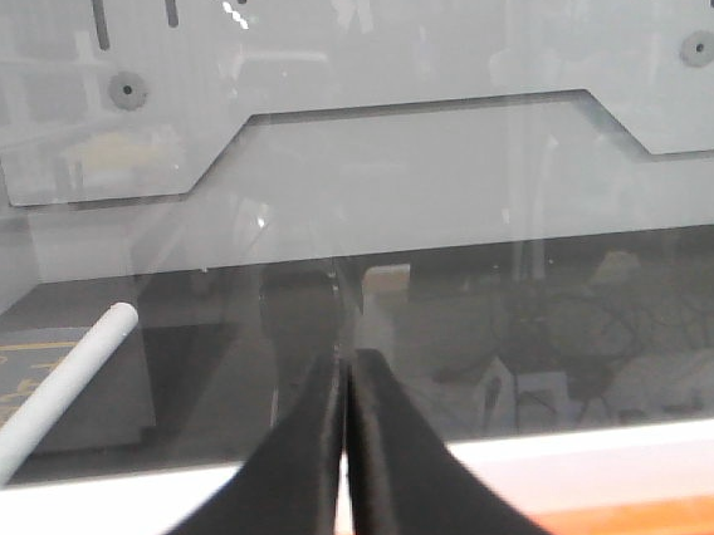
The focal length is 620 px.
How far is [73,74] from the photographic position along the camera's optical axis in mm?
849

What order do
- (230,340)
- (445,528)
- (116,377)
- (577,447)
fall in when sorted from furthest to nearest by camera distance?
(230,340)
(116,377)
(577,447)
(445,528)

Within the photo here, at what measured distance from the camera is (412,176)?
0.967 metres

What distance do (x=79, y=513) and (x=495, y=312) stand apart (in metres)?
0.559

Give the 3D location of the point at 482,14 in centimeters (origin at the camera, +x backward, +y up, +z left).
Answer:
(-88.4, 36.7, -18.1)

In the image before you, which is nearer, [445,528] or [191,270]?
[445,528]

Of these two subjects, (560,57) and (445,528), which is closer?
(445,528)

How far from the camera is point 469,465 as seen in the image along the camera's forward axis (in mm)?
282

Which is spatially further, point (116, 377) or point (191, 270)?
point (191, 270)

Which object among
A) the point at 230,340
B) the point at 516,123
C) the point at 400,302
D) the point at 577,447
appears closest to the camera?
the point at 577,447

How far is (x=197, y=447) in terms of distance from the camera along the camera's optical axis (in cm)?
51.6

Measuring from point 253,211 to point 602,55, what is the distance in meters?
0.579

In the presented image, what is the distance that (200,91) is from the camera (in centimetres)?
87.7

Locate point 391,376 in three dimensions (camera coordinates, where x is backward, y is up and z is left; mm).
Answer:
(-104, -18, -6)

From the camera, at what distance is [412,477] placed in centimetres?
7.5

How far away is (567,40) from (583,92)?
8.4 centimetres

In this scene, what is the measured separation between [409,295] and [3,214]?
23.10 inches

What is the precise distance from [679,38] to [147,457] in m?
0.918

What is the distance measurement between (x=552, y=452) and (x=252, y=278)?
696mm

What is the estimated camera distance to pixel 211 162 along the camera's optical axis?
91.9 cm

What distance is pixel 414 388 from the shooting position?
587 mm

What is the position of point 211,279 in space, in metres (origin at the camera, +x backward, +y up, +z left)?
(-0.935, -0.019, 0.222)

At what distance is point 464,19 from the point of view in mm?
884
